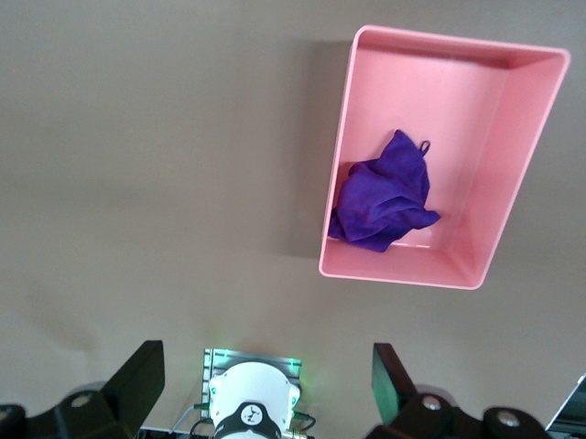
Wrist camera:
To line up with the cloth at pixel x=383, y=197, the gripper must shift right.
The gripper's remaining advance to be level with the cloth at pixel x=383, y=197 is 0.341 m.
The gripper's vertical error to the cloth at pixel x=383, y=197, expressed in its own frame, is 0.054 m up.
